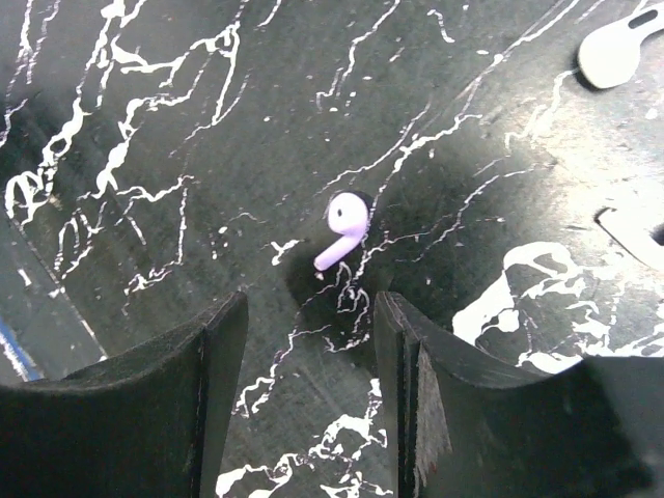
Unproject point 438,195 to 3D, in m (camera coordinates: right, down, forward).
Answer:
(0.038, -0.021, 0.146)

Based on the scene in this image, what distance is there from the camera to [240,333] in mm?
139

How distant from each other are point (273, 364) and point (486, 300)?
0.319 feet

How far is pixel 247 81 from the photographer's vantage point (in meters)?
0.167

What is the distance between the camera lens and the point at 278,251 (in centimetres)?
17.5

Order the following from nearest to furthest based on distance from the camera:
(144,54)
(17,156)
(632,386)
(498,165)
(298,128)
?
(632,386)
(498,165)
(298,128)
(144,54)
(17,156)

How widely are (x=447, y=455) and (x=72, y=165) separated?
23.0 cm

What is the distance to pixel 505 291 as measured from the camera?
143mm

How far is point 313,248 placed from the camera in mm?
168

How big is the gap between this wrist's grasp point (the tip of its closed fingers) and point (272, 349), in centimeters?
4.8

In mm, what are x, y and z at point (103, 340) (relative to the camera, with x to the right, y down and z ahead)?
(-129, 49, 227)

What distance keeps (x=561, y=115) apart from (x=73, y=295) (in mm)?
253

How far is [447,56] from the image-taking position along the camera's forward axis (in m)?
0.137

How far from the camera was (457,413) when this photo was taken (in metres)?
0.060

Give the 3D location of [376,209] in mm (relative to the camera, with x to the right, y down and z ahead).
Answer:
(16, -17, 156)

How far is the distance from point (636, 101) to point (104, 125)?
0.723ft

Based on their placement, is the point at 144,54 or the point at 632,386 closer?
the point at 632,386

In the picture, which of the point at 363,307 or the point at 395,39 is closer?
the point at 395,39

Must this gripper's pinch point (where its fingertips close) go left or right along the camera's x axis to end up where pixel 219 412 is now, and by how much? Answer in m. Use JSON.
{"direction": "left", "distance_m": 0.023}

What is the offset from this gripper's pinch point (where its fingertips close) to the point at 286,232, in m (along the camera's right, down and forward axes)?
(-0.011, -0.025, 0.023)

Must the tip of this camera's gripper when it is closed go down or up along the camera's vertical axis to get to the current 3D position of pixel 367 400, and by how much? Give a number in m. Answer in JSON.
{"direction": "down", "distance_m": 0.045}

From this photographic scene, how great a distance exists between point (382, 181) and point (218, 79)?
84 millimetres

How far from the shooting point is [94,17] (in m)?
0.192

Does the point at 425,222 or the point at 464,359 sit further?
the point at 425,222

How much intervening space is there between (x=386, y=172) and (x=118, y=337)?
172mm

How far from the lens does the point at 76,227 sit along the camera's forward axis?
0.221 m

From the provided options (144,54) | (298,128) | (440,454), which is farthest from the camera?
(144,54)
